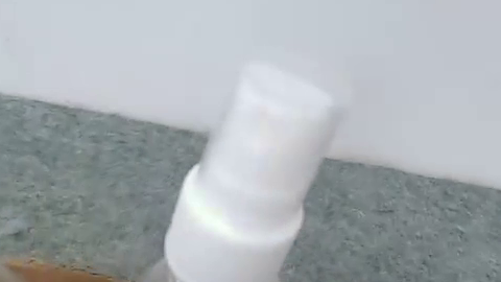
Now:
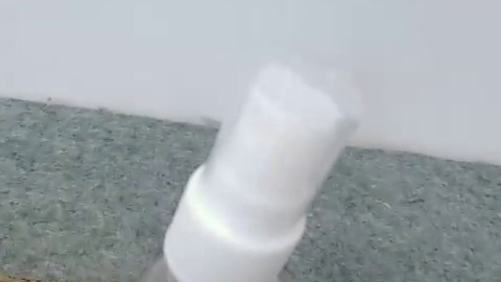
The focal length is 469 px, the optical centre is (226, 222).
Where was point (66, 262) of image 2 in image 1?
[84, 250]
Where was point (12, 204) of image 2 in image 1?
[38, 196]
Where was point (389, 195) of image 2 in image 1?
[365, 205]
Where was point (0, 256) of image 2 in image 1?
[29, 242]
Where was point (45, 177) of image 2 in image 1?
[66, 174]
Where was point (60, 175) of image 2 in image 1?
[79, 173]
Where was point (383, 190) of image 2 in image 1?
[360, 200]
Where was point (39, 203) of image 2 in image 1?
[61, 197]
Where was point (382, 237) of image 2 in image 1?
[355, 241]
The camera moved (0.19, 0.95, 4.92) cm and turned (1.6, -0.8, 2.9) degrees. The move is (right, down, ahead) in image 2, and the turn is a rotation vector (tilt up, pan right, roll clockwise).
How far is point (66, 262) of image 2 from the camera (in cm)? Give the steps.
Same point in image 1: (84, 250)
Lens distortion: small
Corrected for the turn = (84, 250) rotated by (-1.6, 0.8, -2.9) degrees = (93, 270)
Parallax in x = 93 - 66 = 27 px
Pixels from centre = 93 - 226 = -133 px
Depth = (focal length × move right - pixels from centre × move ahead) / parallax = (469 × 0.19 - (-133) × 4.92) / 27 = (89.11 - (-654.36)) / 27 = 743.47 / 27 = 27.5 cm
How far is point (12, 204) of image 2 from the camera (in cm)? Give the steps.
Same point in image 1: (38, 196)
Lens distortion: small
Corrected for the turn = (38, 196) rotated by (-1.6, 0.8, -2.9) degrees = (45, 219)
Parallax in x = 45 - 12 = 33 px
Pixels from centre = 45 - 226 = -181 px
Depth = (focal length × move right - pixels from centre × move ahead) / parallax = (469 × 0.19 - (-181) × 4.92) / 33 = (89.11 - (-890.52)) / 33 = 979.63 / 33 = 29.7 cm
